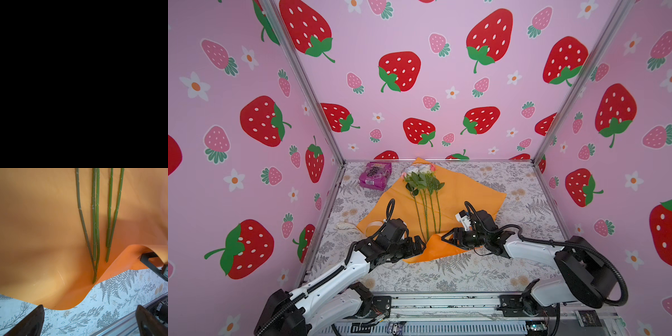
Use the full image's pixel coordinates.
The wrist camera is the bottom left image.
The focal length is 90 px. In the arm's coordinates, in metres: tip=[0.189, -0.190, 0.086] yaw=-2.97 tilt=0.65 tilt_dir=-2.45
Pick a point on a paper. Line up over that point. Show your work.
Paper: at (18, 226)
Spot straight below the gripper: (64, 281)
Gap right in the image ~ -0.054 m
Gap up in the image ~ 0.081 m
Image right, in the arm's axes = (cos(yaw), sin(yaw)) = (cos(-2.97), sin(-2.97)) = (-0.985, -0.171)
Image up, in the arm's axes = (-sin(yaw), cos(yaw)) = (0.171, -0.985)
Move = gap right * image right + gap up * image up = -0.054 * (-0.985, -0.171) + 0.081 * (0.171, -0.985) = (0.067, -0.071) m
New position = tip + move = (0.189, -0.190) + (0.067, -0.071) = (0.256, -0.261) m
Distance to move = sqrt(0.067**2 + (-0.071)**2) = 0.098 m
Lined up to begin with (within 0.02 m)? 0.098 >= 0.02, so no
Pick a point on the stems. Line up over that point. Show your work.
Stems: at (96, 226)
Spot straight below the gripper: (64, 281)
Gap right in the image ~ 0.063 m
Gap up in the image ~ 0.089 m
Image right, in the arm's axes = (cos(yaw), sin(yaw)) = (cos(-2.97), sin(-2.97)) = (-0.985, -0.171)
Image up, in the arm's axes = (-sin(yaw), cos(yaw)) = (0.171, -0.985)
Move = gap right * image right + gap up * image up = 0.063 * (-0.985, -0.171) + 0.089 * (0.171, -0.985) = (-0.047, -0.098) m
New position = tip + move = (0.189, -0.190) + (-0.047, -0.098) = (0.142, -0.288) m
Distance to move = sqrt((-0.047)**2 + (-0.098)**2) = 0.109 m
Lined up to begin with (within 0.02 m)? 0.109 >= 0.02, so no
